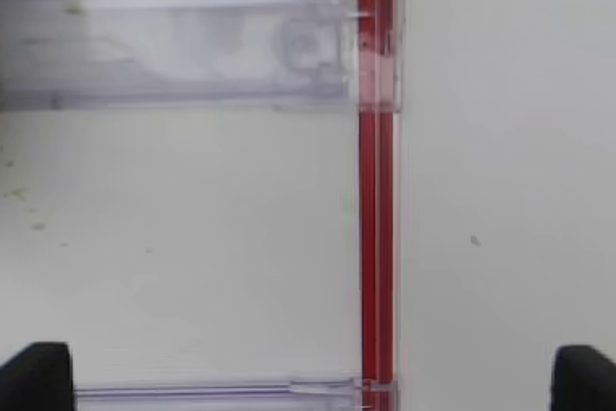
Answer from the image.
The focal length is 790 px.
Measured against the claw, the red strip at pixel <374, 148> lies right.
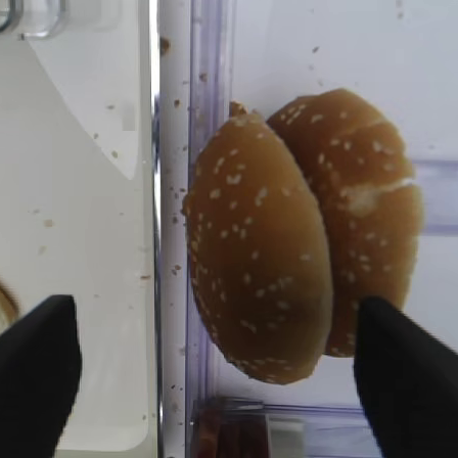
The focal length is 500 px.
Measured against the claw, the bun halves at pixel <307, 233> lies right.
